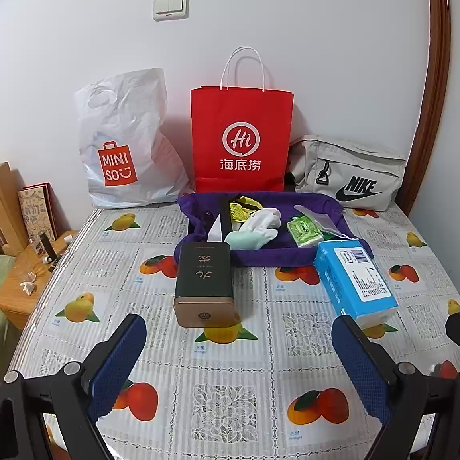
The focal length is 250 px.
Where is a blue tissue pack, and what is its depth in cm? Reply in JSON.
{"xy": [357, 282], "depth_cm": 34.4}
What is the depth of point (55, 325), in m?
0.305
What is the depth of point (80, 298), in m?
0.355
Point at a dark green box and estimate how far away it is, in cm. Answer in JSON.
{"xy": [204, 282], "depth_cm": 32.8}
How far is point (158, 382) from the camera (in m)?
0.271
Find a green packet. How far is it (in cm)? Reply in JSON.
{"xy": [304, 232], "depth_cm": 47.1}
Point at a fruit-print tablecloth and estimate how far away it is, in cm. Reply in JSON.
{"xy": [223, 391], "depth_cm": 27.2}
